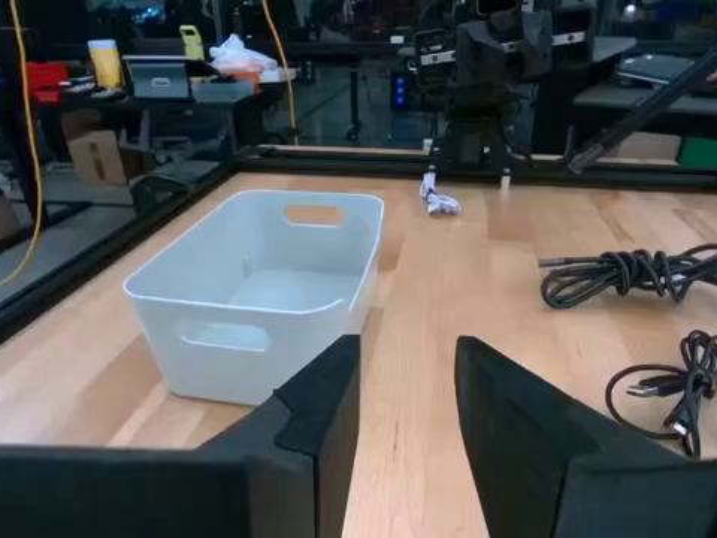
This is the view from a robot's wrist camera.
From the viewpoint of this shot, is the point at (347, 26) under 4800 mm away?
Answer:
yep
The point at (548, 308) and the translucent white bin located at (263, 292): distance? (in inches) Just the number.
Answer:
10.3
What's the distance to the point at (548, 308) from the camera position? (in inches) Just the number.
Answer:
16.8
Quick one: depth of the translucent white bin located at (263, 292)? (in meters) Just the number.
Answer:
0.459
